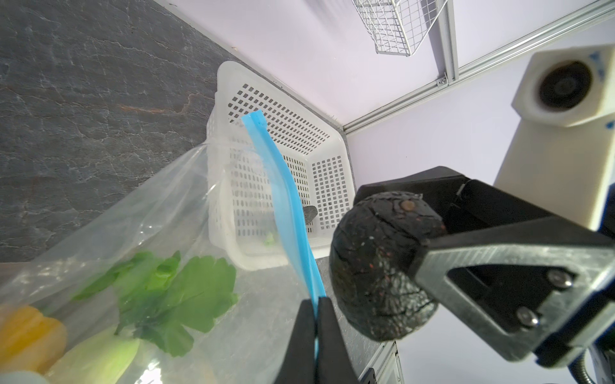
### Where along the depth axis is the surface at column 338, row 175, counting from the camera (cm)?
53.1

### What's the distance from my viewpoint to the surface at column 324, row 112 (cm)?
79.0

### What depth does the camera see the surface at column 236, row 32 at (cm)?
45.2

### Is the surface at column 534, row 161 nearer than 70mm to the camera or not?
no

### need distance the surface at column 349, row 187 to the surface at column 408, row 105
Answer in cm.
46.6

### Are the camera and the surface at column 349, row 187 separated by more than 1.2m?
no

